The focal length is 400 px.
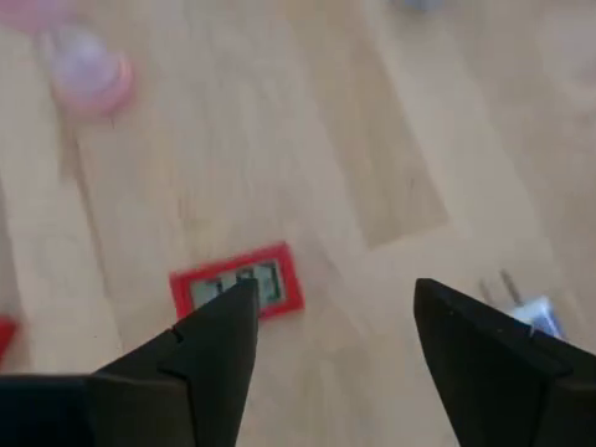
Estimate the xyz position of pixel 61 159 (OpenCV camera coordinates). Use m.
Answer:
(-0.134, -0.036, 0.226)

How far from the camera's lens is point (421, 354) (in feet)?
0.65

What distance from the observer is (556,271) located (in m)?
0.20

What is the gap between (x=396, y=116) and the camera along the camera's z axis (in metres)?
0.23

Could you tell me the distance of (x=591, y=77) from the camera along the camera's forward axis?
0.23m

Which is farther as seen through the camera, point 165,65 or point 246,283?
point 165,65

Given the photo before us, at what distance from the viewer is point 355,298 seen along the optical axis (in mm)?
204

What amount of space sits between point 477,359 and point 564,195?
0.18 meters

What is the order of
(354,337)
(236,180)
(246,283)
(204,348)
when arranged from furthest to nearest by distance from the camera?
(236,180) > (354,337) > (246,283) > (204,348)

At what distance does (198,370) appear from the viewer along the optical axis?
6.2 cm

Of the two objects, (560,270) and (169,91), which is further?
(169,91)

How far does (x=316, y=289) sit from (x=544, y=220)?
0.12m

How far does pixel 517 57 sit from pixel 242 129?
16.3cm

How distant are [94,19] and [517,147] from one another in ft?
0.85

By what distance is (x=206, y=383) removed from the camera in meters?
0.07

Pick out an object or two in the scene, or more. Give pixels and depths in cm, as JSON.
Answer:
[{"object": "small red timer", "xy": [273, 281], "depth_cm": 19.3}]

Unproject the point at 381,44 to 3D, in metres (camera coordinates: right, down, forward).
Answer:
(0.049, -0.105, 0.236)

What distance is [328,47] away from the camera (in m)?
0.24
